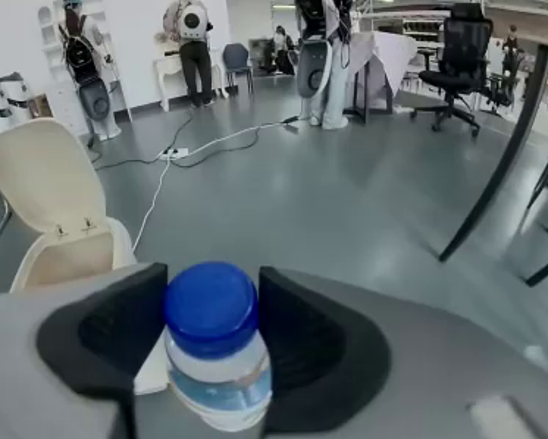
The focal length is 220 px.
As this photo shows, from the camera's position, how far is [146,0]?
1.660m

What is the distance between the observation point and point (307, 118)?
1918 mm

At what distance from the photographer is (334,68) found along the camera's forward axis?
1.450 meters

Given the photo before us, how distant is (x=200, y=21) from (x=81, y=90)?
1579mm

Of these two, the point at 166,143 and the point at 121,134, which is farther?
the point at 121,134

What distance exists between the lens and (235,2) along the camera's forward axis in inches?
158.43

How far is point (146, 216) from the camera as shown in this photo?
3.124 feet

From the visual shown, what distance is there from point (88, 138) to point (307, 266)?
8.620 ft

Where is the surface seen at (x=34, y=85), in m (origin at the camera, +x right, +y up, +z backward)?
(-3.005, 1.533, -1.400)

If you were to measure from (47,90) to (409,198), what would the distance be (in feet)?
11.273

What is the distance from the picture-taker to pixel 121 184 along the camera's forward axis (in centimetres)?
115.2

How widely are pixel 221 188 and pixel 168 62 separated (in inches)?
92.99

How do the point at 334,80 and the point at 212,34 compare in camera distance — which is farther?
the point at 212,34

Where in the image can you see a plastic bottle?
[215, 369]

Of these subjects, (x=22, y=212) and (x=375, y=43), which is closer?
(x=22, y=212)

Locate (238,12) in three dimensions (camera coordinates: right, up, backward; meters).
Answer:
(-0.633, 5.482, -4.259)

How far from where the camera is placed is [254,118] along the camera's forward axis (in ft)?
6.667

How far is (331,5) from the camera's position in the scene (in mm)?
1019
